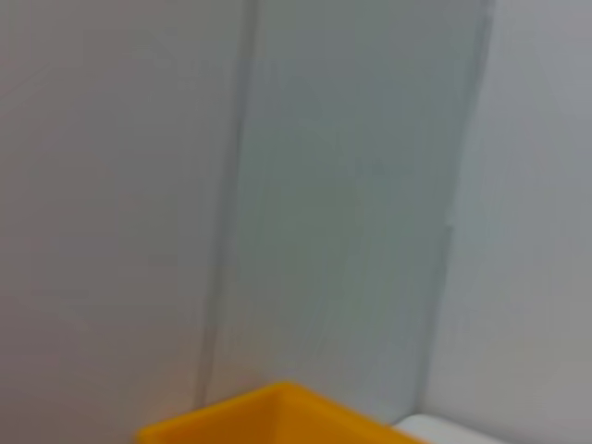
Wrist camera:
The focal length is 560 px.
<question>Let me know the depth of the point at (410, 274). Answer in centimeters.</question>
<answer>66.7 centimetres</answer>
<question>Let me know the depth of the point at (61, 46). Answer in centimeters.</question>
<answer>28.5 centimetres</answer>
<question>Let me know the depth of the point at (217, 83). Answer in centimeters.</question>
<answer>37.1 centimetres</answer>
